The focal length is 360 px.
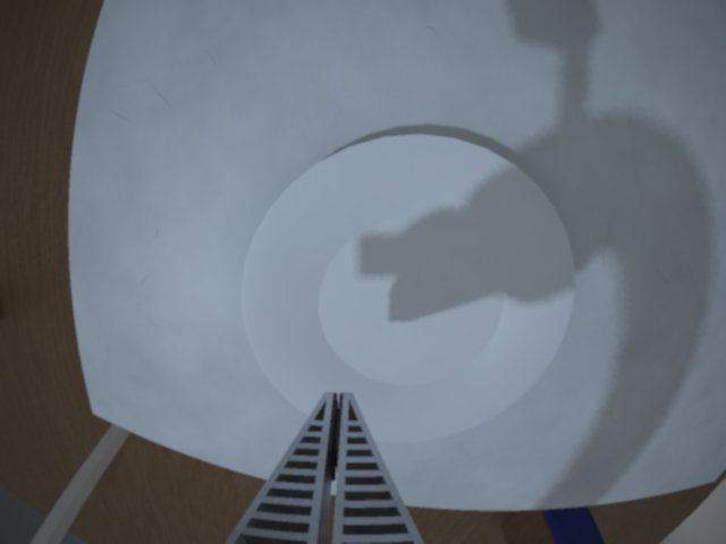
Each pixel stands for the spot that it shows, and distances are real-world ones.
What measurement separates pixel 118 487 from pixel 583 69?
2925 millimetres

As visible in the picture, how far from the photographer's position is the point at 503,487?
0.24 meters

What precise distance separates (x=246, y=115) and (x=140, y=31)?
0.277 feet

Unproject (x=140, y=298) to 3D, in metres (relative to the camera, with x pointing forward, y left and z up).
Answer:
(0.184, 0.133, -0.016)

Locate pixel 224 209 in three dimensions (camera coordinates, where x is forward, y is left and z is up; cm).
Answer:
(16.6, 6.9, 3.1)

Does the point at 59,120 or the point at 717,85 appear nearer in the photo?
the point at 717,85

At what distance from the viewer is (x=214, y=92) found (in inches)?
5.72

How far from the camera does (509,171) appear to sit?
14.3cm

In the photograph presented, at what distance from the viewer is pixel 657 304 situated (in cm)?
18.1

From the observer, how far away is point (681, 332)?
18.9cm

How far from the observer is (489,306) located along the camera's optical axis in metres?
0.18

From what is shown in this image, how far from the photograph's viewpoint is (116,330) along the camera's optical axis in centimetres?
19.3

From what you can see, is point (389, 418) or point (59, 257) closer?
point (389, 418)

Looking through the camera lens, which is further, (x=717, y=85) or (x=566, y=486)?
(x=566, y=486)

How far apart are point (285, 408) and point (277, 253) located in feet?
0.35

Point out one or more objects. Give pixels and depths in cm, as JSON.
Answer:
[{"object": "plate", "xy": [410, 285], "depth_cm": 17.4}]

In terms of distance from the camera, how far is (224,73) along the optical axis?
0.466ft
